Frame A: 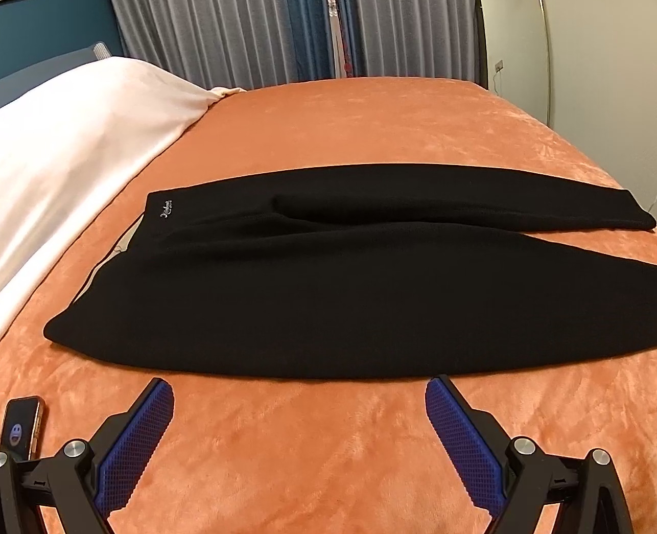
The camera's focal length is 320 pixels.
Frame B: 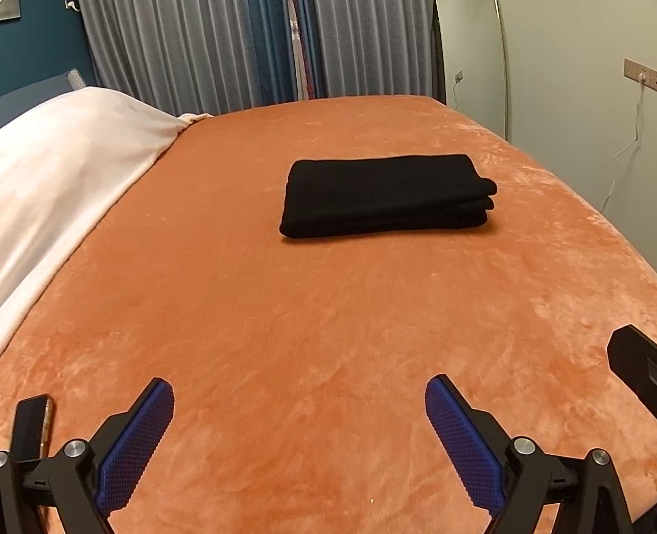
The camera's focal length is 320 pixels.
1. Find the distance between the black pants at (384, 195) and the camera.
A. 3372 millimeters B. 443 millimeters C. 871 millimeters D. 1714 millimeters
B
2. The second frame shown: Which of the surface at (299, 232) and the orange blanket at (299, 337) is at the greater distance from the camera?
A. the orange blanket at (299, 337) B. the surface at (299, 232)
B
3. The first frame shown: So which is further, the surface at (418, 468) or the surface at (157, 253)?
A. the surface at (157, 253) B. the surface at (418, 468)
A
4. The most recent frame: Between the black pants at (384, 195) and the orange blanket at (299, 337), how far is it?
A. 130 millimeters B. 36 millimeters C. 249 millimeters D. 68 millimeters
C
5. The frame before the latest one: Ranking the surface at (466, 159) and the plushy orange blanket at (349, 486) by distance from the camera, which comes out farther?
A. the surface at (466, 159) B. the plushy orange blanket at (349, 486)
A
